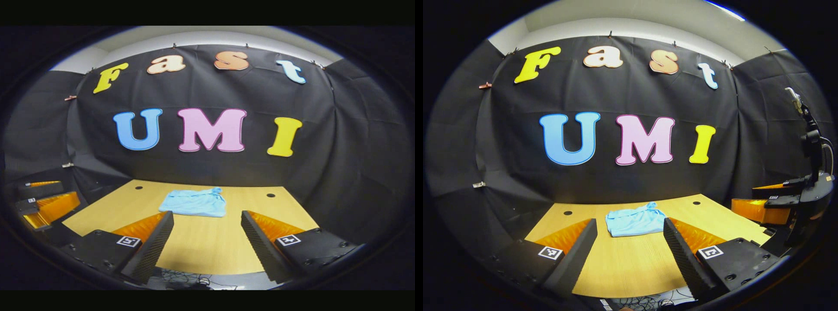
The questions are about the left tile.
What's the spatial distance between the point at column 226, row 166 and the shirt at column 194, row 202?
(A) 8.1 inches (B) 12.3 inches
B
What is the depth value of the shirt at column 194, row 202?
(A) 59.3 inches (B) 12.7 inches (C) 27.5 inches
C
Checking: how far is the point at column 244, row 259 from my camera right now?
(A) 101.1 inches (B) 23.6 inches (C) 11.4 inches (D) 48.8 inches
C
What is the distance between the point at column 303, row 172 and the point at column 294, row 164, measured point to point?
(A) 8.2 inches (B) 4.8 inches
B
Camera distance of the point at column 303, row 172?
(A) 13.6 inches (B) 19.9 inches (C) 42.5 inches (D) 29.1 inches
D
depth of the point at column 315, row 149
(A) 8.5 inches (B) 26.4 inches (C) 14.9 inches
B
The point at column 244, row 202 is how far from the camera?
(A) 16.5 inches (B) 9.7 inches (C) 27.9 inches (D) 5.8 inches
C
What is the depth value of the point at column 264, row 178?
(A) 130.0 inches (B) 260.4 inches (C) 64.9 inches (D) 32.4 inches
D
